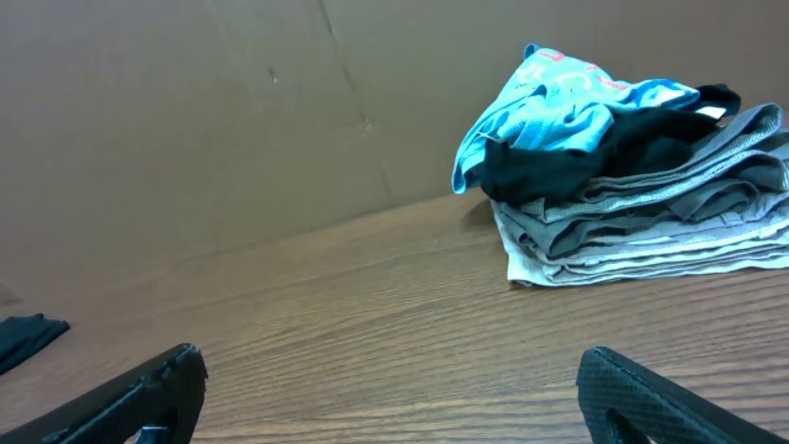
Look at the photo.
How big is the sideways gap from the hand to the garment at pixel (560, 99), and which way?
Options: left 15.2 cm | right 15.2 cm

right 15.2 cm

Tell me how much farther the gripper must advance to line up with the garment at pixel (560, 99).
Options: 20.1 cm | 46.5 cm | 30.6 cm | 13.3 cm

30.6 cm

